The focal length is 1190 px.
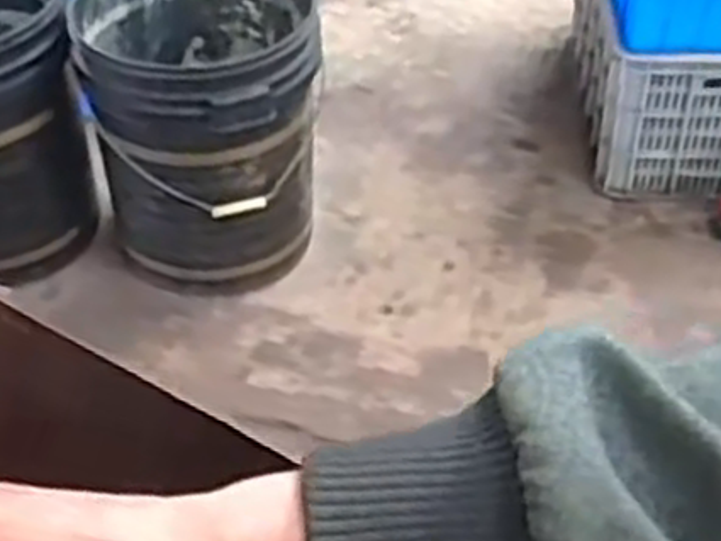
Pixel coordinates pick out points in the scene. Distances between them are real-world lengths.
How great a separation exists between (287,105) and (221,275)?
30.9 centimetres

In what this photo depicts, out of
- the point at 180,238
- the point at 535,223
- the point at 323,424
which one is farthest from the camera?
the point at 535,223

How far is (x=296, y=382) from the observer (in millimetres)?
1737

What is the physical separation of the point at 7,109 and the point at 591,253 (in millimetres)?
948

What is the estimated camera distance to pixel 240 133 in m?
1.675

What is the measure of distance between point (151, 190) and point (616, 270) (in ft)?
2.459

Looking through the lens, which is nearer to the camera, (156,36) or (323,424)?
(323,424)

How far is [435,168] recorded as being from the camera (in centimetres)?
219.9

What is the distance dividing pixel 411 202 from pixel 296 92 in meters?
0.467

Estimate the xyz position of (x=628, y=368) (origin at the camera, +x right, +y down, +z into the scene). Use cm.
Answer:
(7.0, 2.6, 31.1)

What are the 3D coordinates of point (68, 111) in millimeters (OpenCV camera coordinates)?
(-446, -244, 1801)

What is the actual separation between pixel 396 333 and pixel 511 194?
1.215 ft

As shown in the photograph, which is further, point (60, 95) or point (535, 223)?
point (535, 223)

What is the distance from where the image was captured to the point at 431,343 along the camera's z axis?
5.990ft

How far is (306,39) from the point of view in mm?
1704

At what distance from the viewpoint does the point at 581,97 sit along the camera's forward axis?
236.3 centimetres

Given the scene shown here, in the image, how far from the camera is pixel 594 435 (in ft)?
0.985

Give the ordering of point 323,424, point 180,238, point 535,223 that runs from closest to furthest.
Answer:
1. point 323,424
2. point 180,238
3. point 535,223

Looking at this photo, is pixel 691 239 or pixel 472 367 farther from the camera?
pixel 691 239

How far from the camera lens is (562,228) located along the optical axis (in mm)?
1990

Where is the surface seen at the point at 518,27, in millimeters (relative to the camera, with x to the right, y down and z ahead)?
(333, -512, 2523)

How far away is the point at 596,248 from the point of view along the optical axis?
6.450ft

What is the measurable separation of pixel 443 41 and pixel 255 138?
91.0 centimetres
